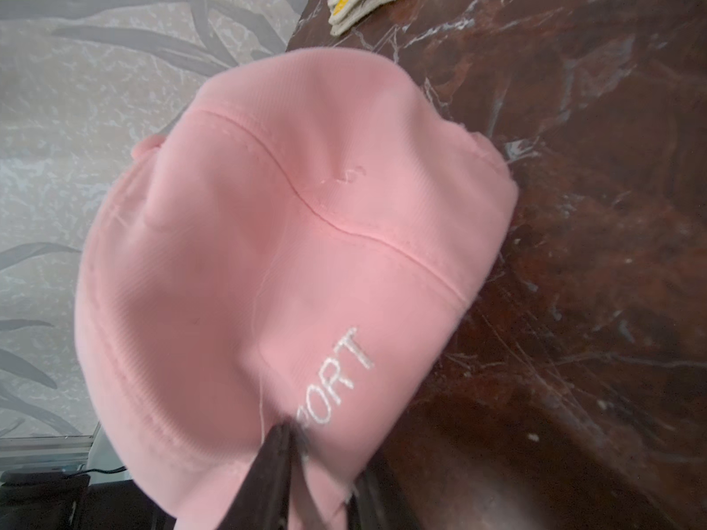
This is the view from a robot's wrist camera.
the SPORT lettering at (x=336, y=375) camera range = 88 mm
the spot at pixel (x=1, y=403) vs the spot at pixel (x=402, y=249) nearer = the spot at pixel (x=402, y=249)
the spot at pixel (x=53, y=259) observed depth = 386 mm
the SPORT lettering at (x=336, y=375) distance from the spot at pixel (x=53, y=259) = 530 mm
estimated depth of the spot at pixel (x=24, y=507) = 190 mm
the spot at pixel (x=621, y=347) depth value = 118 mm
